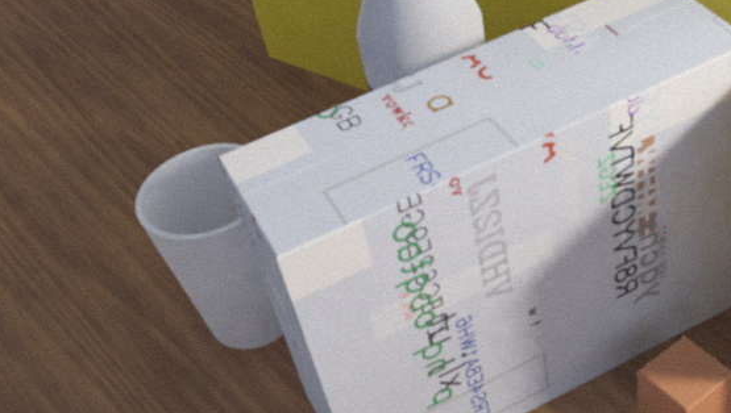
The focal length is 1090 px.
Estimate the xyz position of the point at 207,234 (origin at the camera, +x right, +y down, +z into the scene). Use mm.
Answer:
(-73, 13, 507)

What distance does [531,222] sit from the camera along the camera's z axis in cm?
43.5

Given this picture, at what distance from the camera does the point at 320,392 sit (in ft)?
1.509

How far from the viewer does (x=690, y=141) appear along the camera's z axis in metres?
0.447

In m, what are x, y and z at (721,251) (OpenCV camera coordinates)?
(0.166, 0.021, 0.501)

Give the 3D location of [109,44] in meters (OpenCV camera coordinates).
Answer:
(-0.189, -0.121, 0.825)

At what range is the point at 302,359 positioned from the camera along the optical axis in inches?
18.74

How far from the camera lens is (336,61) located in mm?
724

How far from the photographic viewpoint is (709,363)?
47.4 centimetres

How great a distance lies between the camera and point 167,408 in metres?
0.556

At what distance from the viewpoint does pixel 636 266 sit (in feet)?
1.576

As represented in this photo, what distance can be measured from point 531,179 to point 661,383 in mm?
122

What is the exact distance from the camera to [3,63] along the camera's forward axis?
0.833m
